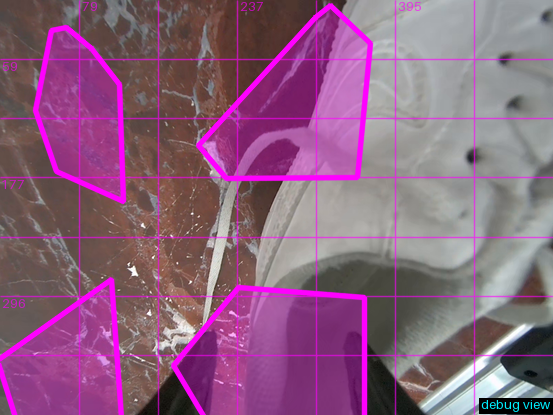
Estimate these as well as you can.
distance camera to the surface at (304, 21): 12.5 cm
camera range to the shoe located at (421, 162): 6.0 cm
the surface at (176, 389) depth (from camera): 6.5 cm
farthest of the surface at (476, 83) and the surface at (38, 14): the surface at (38, 14)
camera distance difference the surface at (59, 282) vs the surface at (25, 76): 8.1 cm
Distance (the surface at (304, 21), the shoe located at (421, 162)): 10.7 cm
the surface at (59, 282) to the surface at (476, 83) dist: 34.0 cm
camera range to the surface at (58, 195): 19.4 cm
